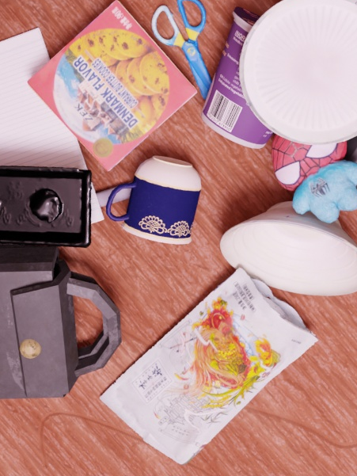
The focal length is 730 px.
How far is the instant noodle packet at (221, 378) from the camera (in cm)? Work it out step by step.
Endpoints: (139, 436), (283, 301)
Actual size ≈ 25.0 cm
Size in the image = √((283 − 139)² + (436 − 301)²) = 197 px
Distance = focal length × actual size / size in the image = 730 × 25.0 / 197 = 92.6 cm
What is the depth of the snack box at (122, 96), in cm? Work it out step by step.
Endpoints: (71, 39), (154, 131)
Actual size ≈ 14.6 cm
Size in the image = √((154 − 71)² + (131 − 39)²) = 124 px
Distance = focal length × actual size / size in the image = 730 × 14.6 / 124 = 86.0 cm
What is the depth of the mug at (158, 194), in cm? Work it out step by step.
Endpoints: (110, 191), (196, 209)
Actual size ≈ 10.4 cm
Size in the image = √((196 − 110)² + (209 − 191)²) = 88 px
Distance = focal length × actual size / size in the image = 730 × 10.4 / 88 = 86.3 cm
